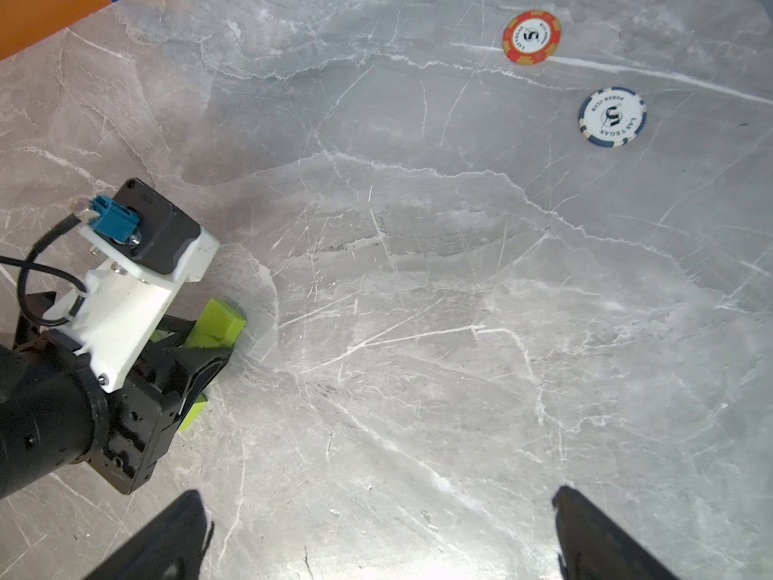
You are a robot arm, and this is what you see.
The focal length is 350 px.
For alignment with the blue-and-white poker chip located at [614, 110], how should the TCP move sideways and vertically in the tool frame? Report lengths in cm. Just the number. Use signs: + is left and down.
[-15.7, -9.3]

Move the end effector until it points at the red poker chip located at [533, 31] — how far in each direction, sideways and vertical? Report lengths in cm. Just the number. Use signs: + is left and down.
[-11.2, -14.3]

How far ahead of your fingertips is the red poker chip located at [533, 31], counting only the way the gripper faces? Report lengths in cm. Just the number.
26.1

Along the approach direction, how far is the blue-and-white poker chip located at [614, 110] past the fingertips? Report lengths in cm. Just the number.
21.1

